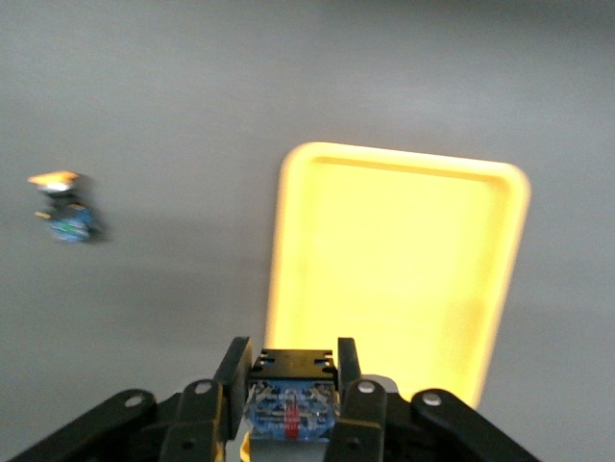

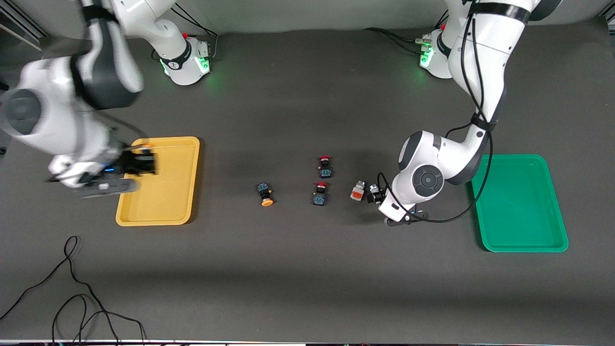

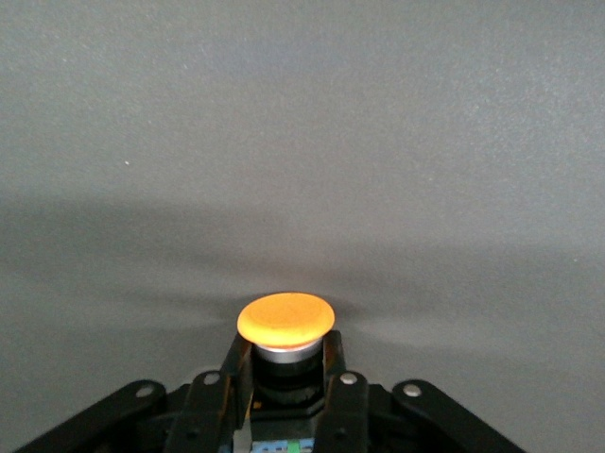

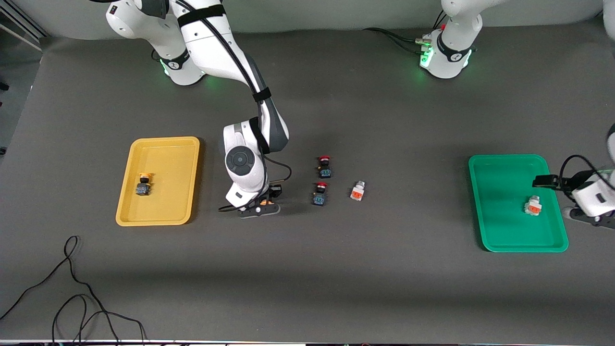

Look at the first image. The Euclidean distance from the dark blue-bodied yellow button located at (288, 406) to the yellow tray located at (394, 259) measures 32.8 centimeters.
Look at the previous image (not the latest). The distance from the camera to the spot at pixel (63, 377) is 17.2 centimeters.
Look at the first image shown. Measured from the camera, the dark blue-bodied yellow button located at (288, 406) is 14.0 centimeters away.
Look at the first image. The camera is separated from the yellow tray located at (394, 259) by 44.8 centimeters.
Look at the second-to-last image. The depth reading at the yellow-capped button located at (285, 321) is 14.5 centimeters.
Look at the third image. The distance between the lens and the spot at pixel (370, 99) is 15.3 centimeters.
